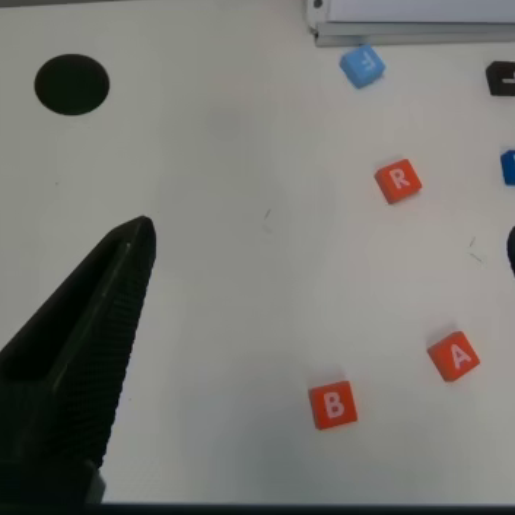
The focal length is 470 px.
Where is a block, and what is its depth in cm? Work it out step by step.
Location: (331, 397)
Opposite edges: (313, 410), (354, 400)
Span in the image = √((354 - 313)² + (410 - 400)²) = 42 px
Actual span ≈ 3.1 cm
Depth = focal length · actual span / span in the image = 470 · 3.1 / 42 = 34.7 cm
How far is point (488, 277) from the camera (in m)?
0.41
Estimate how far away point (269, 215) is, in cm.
39.1
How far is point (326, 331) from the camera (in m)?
0.37
